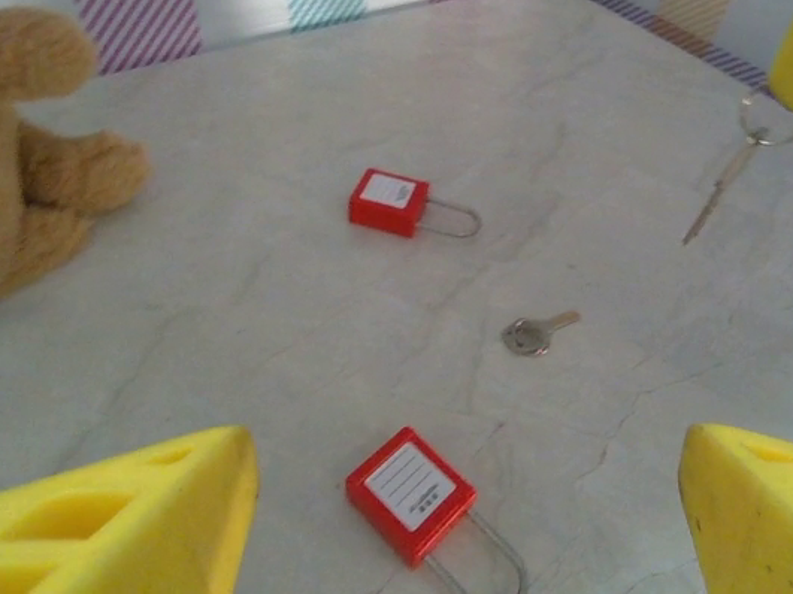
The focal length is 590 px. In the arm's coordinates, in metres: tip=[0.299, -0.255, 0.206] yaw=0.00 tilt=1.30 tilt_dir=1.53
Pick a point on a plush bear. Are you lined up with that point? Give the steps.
Plush bear: at (56, 182)
Where the gripper would land if it went straight down: below the image
Offset right in the image ~ -0.216 m
Offset up in the image ~ 0.224 m
Image right, in the arm's axes = (cos(yaw), sin(yaw)) = (cos(0.00), sin(0.00)) = (1.000, 0.000)
Image up, in the arm's axes = (-sin(yaw), cos(yaw)) = (0.000, 1.000)
Move = offset right * image right + offset up * image up = -0.216 * (1.000, 0.000) + 0.224 * (0.000, 1.000) = (-0.216, 0.224) m
Goal = tip + move = (0.299, -0.255) + (-0.216, 0.224) = (0.083, -0.031) m
Distance to move = sqrt((-0.216)**2 + 0.224**2) = 0.311 m
Lined up (within 0.02 m)? 0.311 >= 0.02, so no
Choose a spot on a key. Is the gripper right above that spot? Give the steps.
Key: at (526, 336)
Where the gripper would land if it went straight down: below the image
Offset right in the image ~ 0.060 m
Offset up in the image ~ 0.172 m
Image right, in the arm's axes = (cos(yaw), sin(yaw)) = (cos(0.00), sin(0.00)) = (1.000, 0.000)
Image up, in the arm's axes = (-sin(yaw), cos(yaw)) = (0.000, 1.000)
Move = offset right * image right + offset up * image up = 0.060 * (1.000, 0.000) + 0.172 * (0.000, 1.000) = (0.060, 0.172) m
Goal = tip + move = (0.299, -0.255) + (0.060, 0.172) = (0.359, -0.083) m
Distance to move = sqrt(0.060**2 + 0.172**2) = 0.182 m
Lined up (within 0.02 m)? 0.182 >= 0.02, so no
